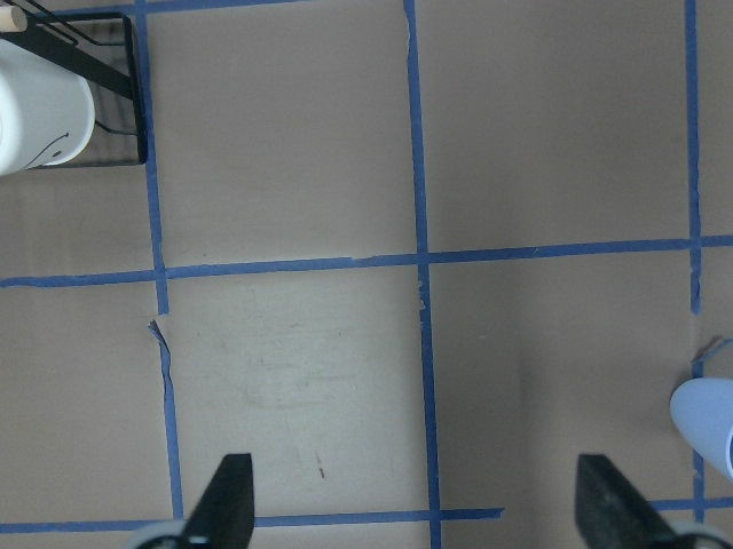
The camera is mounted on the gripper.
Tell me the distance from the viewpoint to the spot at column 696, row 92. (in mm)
456 mm or so.
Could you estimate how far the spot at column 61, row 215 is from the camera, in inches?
Around 19.0 in.
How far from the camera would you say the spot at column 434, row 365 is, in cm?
It's about 47.9 cm away.
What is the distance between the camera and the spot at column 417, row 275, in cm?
About 47.4 cm from the camera.
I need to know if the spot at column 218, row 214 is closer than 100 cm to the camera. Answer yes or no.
Yes.
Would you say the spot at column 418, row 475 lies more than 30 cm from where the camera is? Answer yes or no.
Yes.
